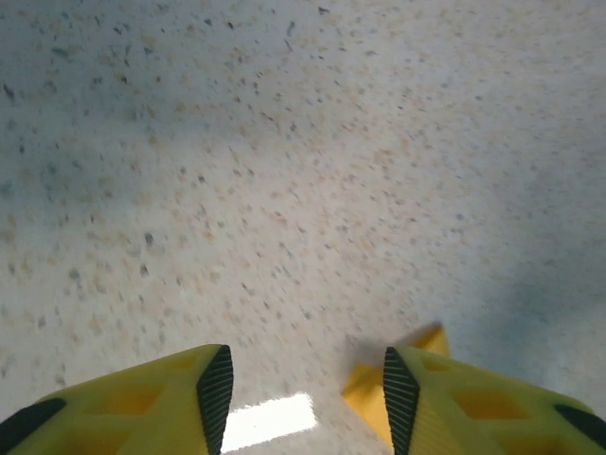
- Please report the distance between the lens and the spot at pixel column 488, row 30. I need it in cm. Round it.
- 21cm
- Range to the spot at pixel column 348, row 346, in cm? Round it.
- 19cm
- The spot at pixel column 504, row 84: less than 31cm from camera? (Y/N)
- Y
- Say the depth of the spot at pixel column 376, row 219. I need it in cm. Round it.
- 19cm
